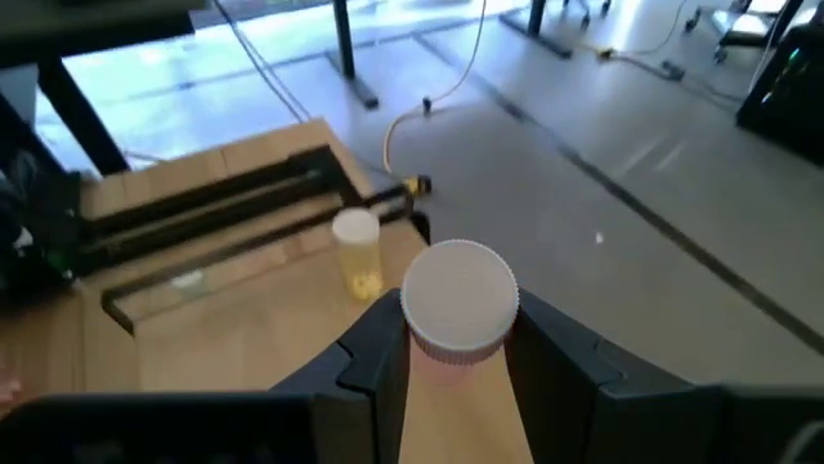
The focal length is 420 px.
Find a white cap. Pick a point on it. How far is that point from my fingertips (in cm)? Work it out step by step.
Where the fingertips would meet: pixel (461, 303), depth ≈ 10.9 cm
White cap: pixel (458, 289), depth ≈ 9.3 cm
Ahead = object depth − fingertip depth = 9.3 − 10.9 = -1.6 cm
Right of the fingertips ≈ -0.2 cm
Down from the fingertips ≈ -0.6 cm
Distance = √(ahead² + right² + down²) = √((-1.6)² + (-0.2)² + (-0.6)²) = 1.7 cm
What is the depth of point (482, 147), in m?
2.027
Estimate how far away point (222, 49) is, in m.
2.770
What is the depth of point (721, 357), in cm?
129.0
